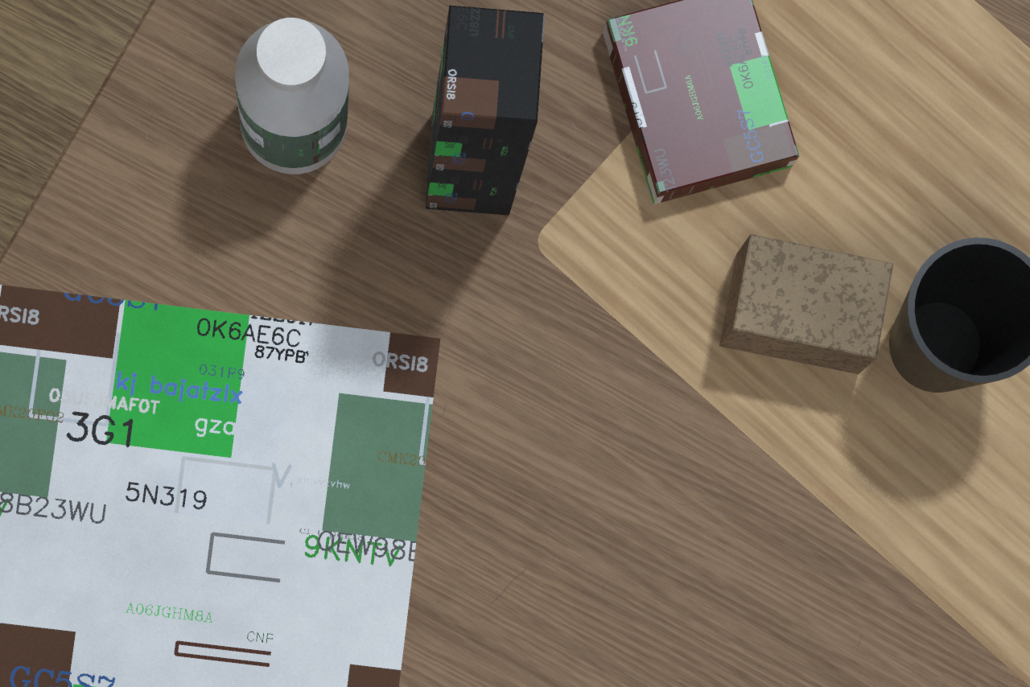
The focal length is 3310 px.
Distance of the box at (806, 304) from camera < 0.6m? -> No.
Determine whether the point at (352, 682) is located at a distance greater than 0.7m from the camera. -> Yes.
Please tell me the depth of the cup at (965, 317) as seen from the camera. (in m) -> Around 1.58m.
How far from the bottle at (292, 95) is the box at (806, 304)? (in m) -> Around 0.26m.
Say the depth of the point at (14, 648). (in m) -> Around 1.53m.
